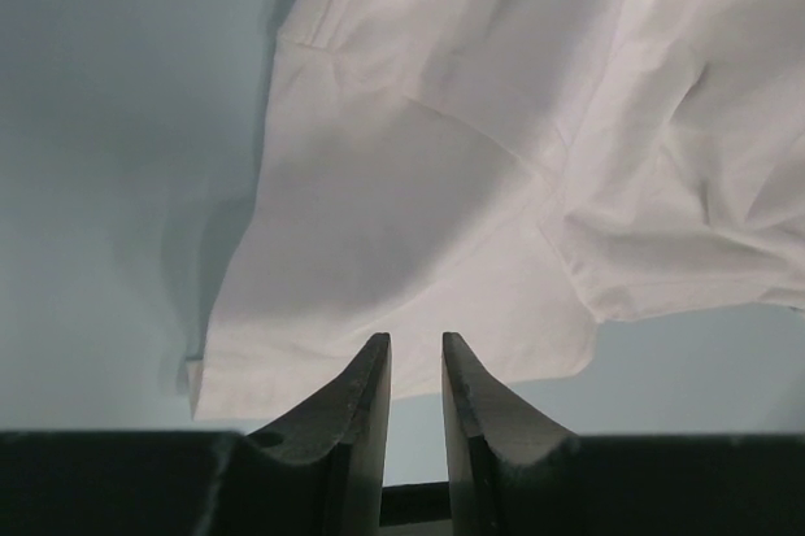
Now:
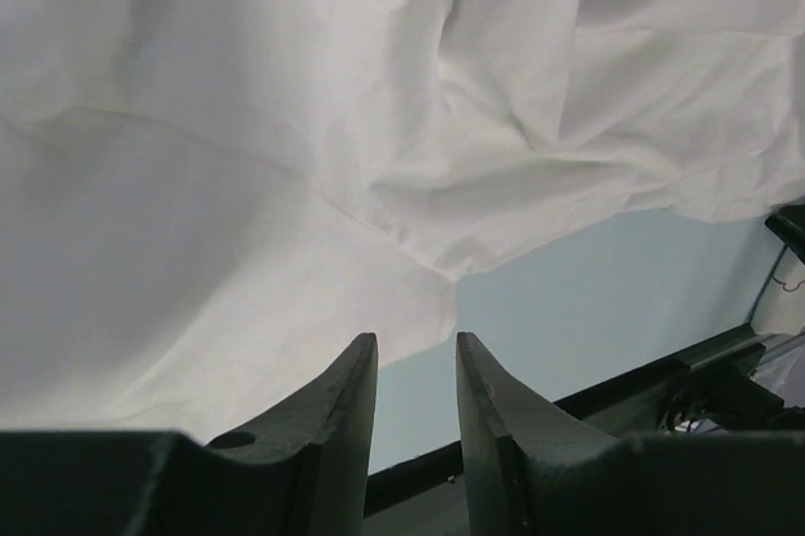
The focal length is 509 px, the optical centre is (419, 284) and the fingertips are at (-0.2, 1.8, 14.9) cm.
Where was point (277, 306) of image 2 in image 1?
[463, 299]
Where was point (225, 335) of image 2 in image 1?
[419, 311]
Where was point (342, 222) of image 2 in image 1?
[537, 241]
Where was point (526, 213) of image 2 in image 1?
[681, 279]
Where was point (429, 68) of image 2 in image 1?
[658, 128]
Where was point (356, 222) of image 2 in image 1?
[547, 244]
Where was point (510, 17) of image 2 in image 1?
[755, 103]
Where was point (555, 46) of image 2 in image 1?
[785, 137]
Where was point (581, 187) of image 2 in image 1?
[741, 269]
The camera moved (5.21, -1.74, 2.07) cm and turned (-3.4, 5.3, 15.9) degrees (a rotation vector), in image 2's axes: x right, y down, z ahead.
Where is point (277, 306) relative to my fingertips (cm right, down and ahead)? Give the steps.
Same point in image 1: (463, 299)
Lens distortion: small
Corrected for the turn = (463, 299) rotated by (3.4, -5.3, -15.9) degrees = (415, 263)
Parallax in x = 415 - 277 = 138 px
Pixels from centre = 415 - 419 = -4 px
Depth = (focal length × move right - pixels from centre × move ahead) / parallax = (509 × 5.21 - (-4) × 2.07) / 138 = (2651.89 - (-8.28)) / 138 = 2660.17 / 138 = 19.3 cm
Right of the camera = (x - centre x) × depth / focal length = (277 - 419) × 19.3 / 509 = -5.4 cm
Down from the camera = (y - centre y) × depth / focal length = (306 - 284) × 19.3 / 509 = 0.8 cm
Offset = (right, down, depth) - fingertips = (-5.4, 0.8, 19.3) - (-0.2, 1.8, 14.9) = (-5.2, -1.0, 4.4) cm
If I closed now, would that point be between the fingertips? no
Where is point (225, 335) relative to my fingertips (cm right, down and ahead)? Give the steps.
Same point in image 1: (419, 311)
Lens distortion: small
Corrected for the turn = (419, 311) rotated by (3.4, -5.3, -15.9) degrees = (376, 287)
Parallax in x = 376 - 225 = 151 px
Pixels from centre = 376 - 419 = -43 px
Depth = (focal length × move right - pixels from centre × move ahead) / parallax = (509 × 5.21 - (-43) × 2.07) / 151 = (2651.89 - (-89.01)) / 151 = 2740.9 / 151 = 18.2 cm
Right of the camera = (x - centre x) × depth / focal length = (225 - 419) × 18.2 / 509 = -6.9 cm
Down from the camera = (y - centre y) × depth / focal length = (335 - 284) × 18.2 / 509 = 1.8 cm
Offset = (right, down, depth) - fingertips = (-6.9, 1.8, 18.2) - (-0.2, 1.8, 14.9) = (-6.7, 0.0, 3.3) cm
If I closed now, would that point be between the fingertips? no
